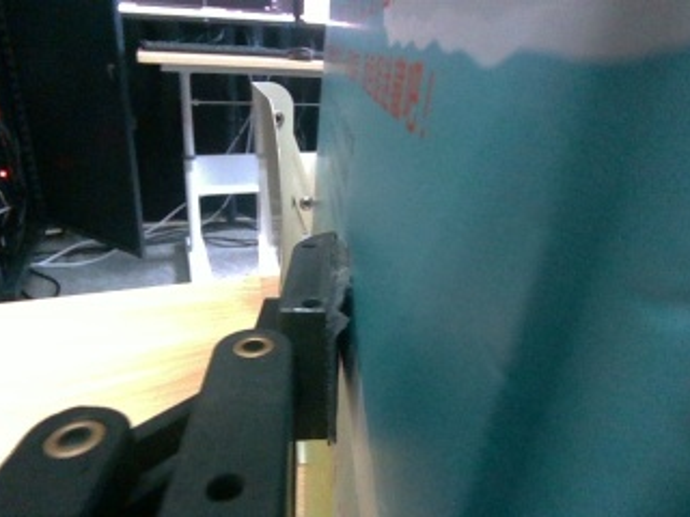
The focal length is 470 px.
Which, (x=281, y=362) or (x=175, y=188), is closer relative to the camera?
(x=281, y=362)

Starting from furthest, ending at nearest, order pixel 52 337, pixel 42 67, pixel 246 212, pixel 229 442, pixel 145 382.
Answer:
1. pixel 246 212
2. pixel 42 67
3. pixel 52 337
4. pixel 145 382
5. pixel 229 442

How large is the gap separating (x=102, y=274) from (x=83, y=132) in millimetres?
488

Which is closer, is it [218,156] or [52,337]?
[52,337]

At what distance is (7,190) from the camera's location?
1505 millimetres

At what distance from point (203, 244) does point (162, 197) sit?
0.809 feet

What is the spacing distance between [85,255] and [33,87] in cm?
59.9

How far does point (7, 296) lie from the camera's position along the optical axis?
1.27 meters

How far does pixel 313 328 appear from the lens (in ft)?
0.30

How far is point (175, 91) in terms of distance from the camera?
1.74 m

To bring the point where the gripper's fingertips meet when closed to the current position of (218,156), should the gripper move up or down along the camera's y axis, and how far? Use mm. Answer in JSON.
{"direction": "up", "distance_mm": 366}

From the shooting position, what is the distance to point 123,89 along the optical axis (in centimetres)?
129.3

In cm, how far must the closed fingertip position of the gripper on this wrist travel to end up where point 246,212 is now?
206.7

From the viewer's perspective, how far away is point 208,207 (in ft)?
6.69

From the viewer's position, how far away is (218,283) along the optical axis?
401mm

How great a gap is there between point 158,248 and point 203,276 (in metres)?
0.34

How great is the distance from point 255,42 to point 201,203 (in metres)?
0.71

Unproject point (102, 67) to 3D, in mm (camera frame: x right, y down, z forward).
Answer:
(-679, -534, 1296)

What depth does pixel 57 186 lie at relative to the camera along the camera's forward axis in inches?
64.03

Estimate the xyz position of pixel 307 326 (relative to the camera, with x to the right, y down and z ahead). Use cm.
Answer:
(-0.7, 1.3, 9.0)

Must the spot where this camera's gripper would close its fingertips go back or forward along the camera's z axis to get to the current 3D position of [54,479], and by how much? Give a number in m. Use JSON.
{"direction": "back", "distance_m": 0.059}

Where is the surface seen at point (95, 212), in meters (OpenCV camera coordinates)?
(-0.833, -0.155, 1.552)

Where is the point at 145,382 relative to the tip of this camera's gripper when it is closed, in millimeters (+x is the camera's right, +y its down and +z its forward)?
(-130, 68, 169)

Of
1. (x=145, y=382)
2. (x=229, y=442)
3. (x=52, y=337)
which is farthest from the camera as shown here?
(x=52, y=337)

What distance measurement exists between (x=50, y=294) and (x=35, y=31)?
80.6cm

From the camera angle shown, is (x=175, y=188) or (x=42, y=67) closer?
(x=42, y=67)

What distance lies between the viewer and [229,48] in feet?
4.66
